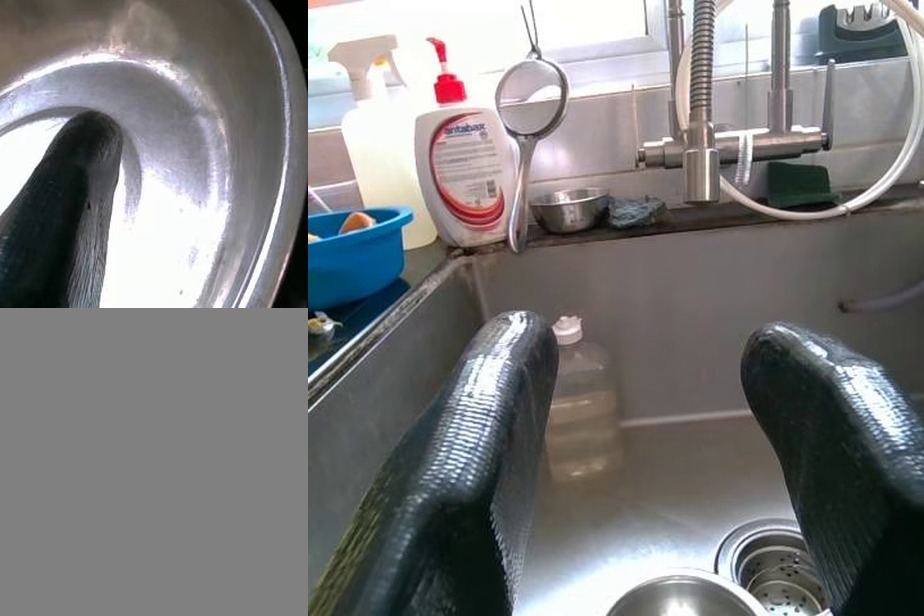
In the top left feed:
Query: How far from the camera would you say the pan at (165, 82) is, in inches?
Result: Looks like 5.8 in.
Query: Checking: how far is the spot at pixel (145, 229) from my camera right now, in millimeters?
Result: The camera is 122 mm from the spot at pixel (145, 229).
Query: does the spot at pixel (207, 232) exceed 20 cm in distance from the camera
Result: no
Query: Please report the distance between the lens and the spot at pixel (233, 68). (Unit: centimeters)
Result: Roughly 11.9 cm.
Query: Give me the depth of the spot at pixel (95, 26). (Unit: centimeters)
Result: Roughly 16.7 cm from the viewpoint.
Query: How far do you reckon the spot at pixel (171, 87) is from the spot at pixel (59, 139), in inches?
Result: Approximately 2.2 in.
